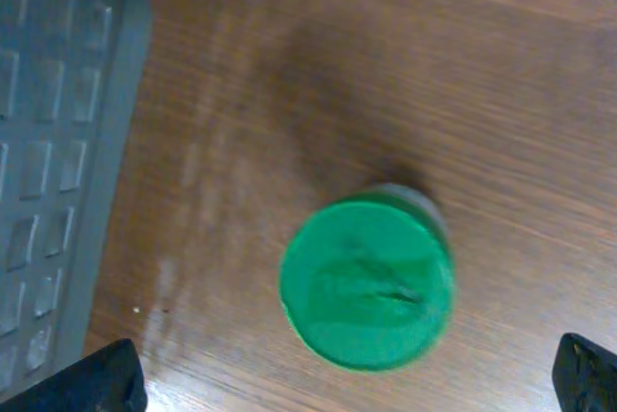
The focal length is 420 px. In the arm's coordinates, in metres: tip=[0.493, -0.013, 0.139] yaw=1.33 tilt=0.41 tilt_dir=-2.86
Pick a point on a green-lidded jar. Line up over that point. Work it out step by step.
Green-lidded jar: at (368, 287)
Going straight down, the gripper lands at: (382, 287)
Error right in the picture ≈ -0.005 m
Error up in the picture ≈ 0.000 m
Picture right, in the arm's axes = (cos(yaw), sin(yaw)) = (cos(1.33), sin(1.33)) = (0.238, 0.971)
Picture up, in the arm's axes = (-sin(yaw), cos(yaw)) = (-0.971, 0.238)
Move = error right × picture right + error up × picture up = -0.005 × (0.238, 0.971) + 0.000 × (-0.971, 0.238) = (-0.001, -0.005) m
Goal = tip + move = (0.493, -0.013) + (-0.001, -0.005) = (0.492, -0.018) m
Distance to move = √((-0.001)² + (-0.005)²) = 0.005 m
Already lined up (within 0.02 m)? 0.005 < 0.02, so yes
